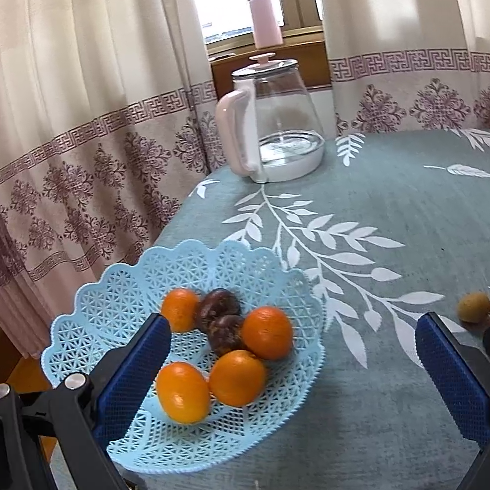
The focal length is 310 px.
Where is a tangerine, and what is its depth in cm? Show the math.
Position in the image: (267, 332)
Edge pixels: (240, 333), (292, 333)
Size in the image = 292 - 240 = 52 px
Real size ~ 3.6 cm
Depth = focal length * real size / size in the image = 310 * 3.6 / 52 = 21.5 cm
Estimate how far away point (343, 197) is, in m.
0.414
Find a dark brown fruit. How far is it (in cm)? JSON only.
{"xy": [220, 303], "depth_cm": 23.8}
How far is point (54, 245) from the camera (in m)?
0.904
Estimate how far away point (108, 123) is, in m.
0.619
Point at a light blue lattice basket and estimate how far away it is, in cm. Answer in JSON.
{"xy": [113, 307], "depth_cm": 24.3}
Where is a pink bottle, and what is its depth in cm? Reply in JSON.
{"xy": [267, 34], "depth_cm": 60.0}
